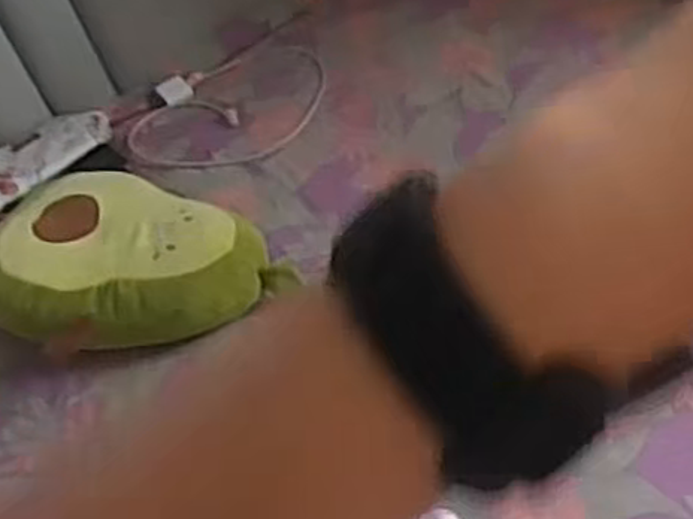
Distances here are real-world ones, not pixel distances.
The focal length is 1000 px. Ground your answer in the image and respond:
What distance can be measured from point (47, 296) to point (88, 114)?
1.376 ft

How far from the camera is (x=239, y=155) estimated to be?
4.545ft

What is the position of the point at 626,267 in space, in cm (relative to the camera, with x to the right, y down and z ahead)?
(5.0, 0.1, 17.4)

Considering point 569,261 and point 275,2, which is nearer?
point 569,261

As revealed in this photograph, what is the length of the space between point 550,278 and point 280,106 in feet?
4.22

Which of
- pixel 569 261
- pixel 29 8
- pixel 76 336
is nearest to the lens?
pixel 569 261

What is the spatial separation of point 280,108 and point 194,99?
0.489 feet

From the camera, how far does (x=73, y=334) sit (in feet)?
3.70

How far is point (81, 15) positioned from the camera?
1469 mm

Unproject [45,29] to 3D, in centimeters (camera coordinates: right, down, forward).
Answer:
(-41.0, -31.9, 144.3)

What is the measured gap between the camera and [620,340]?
17.8cm

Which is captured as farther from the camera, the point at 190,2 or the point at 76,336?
the point at 190,2

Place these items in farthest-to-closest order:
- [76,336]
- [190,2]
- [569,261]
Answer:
1. [190,2]
2. [76,336]
3. [569,261]

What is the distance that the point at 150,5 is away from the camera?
1.53m

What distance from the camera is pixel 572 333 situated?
0.577 feet

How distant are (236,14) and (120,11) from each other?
181 mm

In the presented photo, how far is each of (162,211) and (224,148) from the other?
0.24 meters

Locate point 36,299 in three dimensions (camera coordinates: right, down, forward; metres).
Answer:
(-0.326, 0.042, 1.117)

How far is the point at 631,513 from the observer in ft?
2.90

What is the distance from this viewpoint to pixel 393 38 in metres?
1.43

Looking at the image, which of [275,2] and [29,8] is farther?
[275,2]

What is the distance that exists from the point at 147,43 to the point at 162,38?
1.04 inches

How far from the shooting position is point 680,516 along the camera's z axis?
878 millimetres
